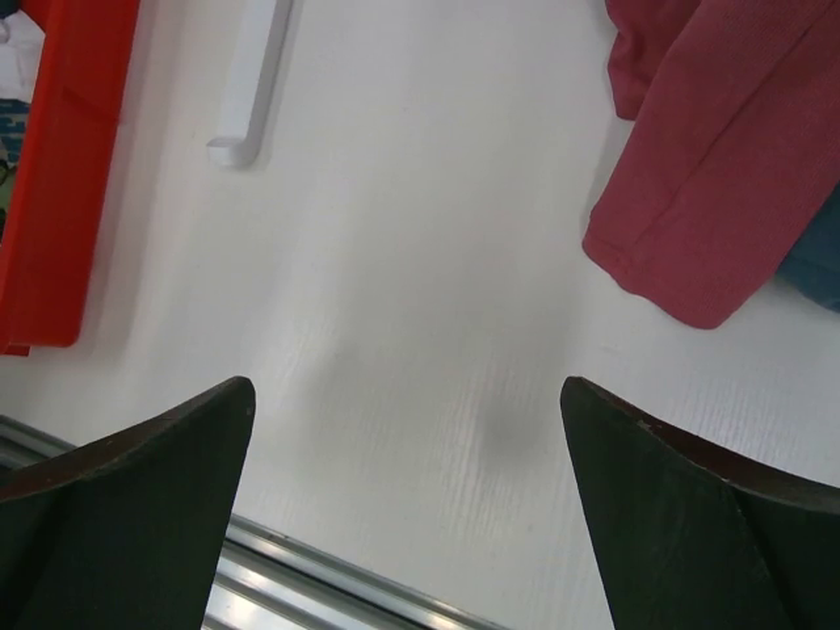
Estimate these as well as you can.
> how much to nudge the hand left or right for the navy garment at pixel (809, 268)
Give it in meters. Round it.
0.19 m right.
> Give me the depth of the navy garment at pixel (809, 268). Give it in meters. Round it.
0.24 m.
